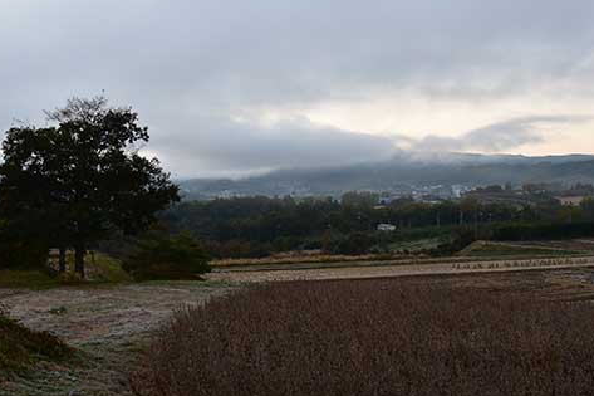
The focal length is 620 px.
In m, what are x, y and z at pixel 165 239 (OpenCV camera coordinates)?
(-6.23, 1.97, 29.25)

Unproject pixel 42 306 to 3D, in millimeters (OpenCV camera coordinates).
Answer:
(-5890, 2502, 14247)

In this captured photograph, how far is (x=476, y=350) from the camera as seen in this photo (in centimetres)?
896

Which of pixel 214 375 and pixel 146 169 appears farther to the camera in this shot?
pixel 146 169

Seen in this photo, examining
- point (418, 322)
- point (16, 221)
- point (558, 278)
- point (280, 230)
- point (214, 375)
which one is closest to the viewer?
point (214, 375)

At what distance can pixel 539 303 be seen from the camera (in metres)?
15.1

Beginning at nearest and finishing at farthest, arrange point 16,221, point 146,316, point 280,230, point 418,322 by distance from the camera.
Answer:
point 418,322, point 146,316, point 16,221, point 280,230

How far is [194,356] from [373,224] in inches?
2785

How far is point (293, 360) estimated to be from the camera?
8126mm

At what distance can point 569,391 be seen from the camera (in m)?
7.25

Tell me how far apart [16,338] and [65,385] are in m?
1.54

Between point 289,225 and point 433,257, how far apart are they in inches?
937

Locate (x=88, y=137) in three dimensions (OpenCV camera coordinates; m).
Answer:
(-6.52, -1.87, 19.56)

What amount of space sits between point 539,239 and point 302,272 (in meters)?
28.7

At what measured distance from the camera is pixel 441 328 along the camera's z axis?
10.6 meters

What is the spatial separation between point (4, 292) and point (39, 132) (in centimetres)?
521

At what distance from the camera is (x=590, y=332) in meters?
10.3

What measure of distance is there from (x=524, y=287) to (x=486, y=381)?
68.0ft

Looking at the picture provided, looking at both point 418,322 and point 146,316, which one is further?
point 146,316

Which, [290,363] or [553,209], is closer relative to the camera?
[290,363]

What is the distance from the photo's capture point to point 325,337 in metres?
9.72

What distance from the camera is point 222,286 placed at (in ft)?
67.0

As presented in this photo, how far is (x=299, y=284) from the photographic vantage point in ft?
59.2
